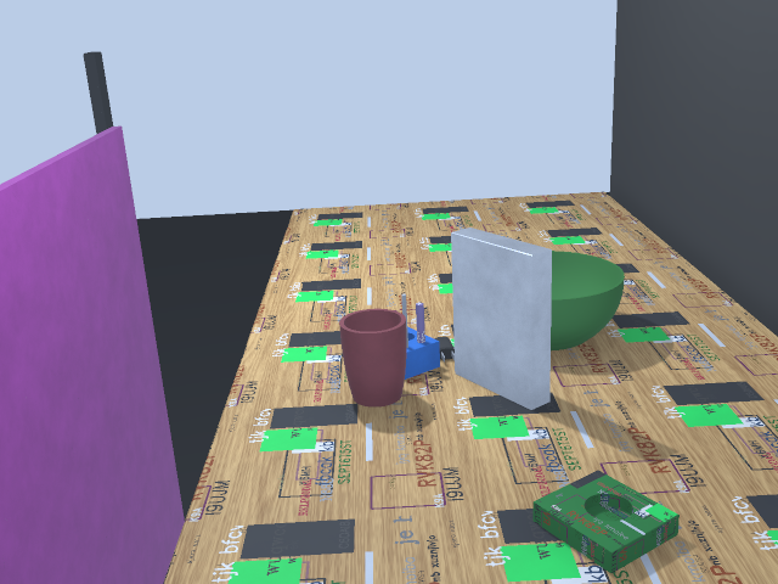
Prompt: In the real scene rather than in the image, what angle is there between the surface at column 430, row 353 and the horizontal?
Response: around 90 degrees

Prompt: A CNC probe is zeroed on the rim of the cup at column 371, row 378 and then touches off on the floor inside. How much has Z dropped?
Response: around 0.09 m

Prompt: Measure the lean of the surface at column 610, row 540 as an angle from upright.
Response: around 90 degrees

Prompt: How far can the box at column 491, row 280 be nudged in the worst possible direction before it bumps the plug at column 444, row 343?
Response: around 0.02 m

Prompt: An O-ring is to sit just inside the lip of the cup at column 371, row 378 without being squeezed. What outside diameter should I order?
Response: around 0.06 m

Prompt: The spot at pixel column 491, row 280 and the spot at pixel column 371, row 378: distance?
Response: around 0.17 m

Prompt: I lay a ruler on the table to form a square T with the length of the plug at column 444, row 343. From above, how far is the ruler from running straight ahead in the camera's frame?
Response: around 82 degrees

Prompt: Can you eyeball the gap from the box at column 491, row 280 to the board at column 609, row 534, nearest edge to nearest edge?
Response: around 0.15 m

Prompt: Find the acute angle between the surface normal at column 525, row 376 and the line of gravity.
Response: around 90 degrees

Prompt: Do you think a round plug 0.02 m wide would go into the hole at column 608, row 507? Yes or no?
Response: yes

